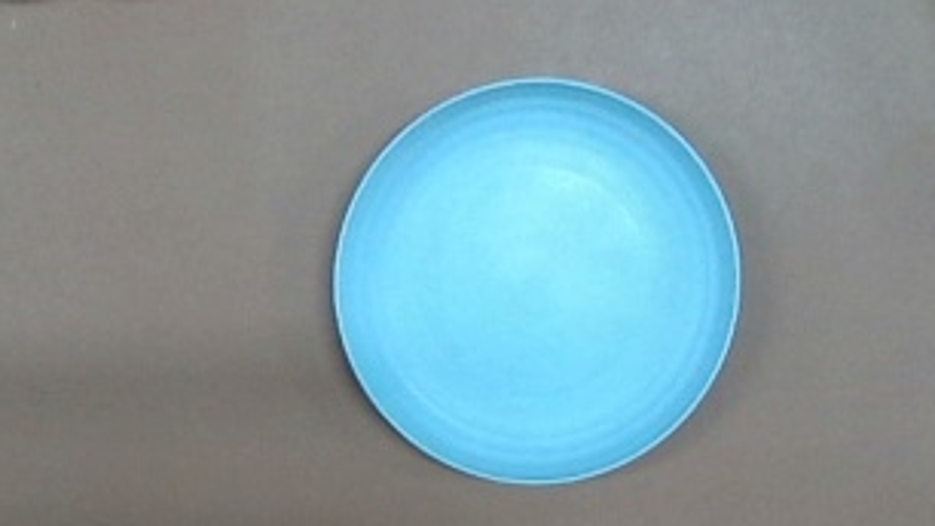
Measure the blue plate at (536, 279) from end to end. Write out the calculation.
Actual span ≈ 20.5 cm
Opposite edges: (334, 282), (740, 282)
Span in the image = 740 - 334 = 406 px
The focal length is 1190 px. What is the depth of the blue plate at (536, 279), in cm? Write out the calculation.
Depth = focal length · actual span / span in the image = 1190 · 20.5 / 406 = 60.1 cm
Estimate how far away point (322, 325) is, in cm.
61.8
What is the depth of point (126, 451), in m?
0.636
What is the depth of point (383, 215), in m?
0.601
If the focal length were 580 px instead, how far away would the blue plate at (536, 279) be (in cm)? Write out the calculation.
Depth = focal length · actual span / span in the image = 580 · 20.5 / 406 = 29.3 cm
